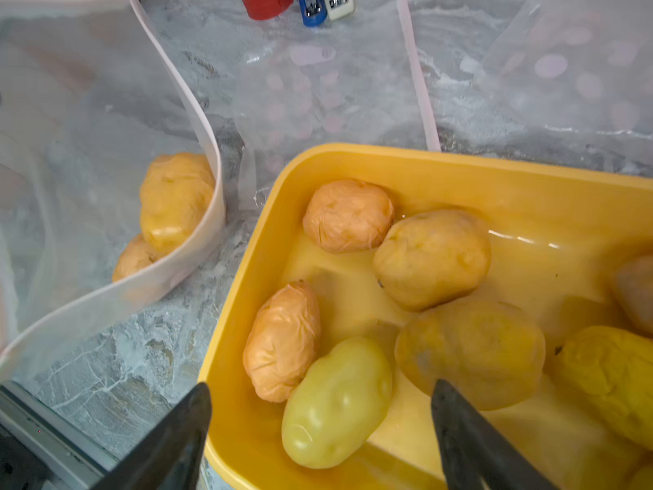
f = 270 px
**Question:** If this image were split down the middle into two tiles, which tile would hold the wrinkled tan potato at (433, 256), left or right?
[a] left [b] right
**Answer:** b

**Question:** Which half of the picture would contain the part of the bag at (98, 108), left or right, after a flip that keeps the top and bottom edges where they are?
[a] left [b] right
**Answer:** b

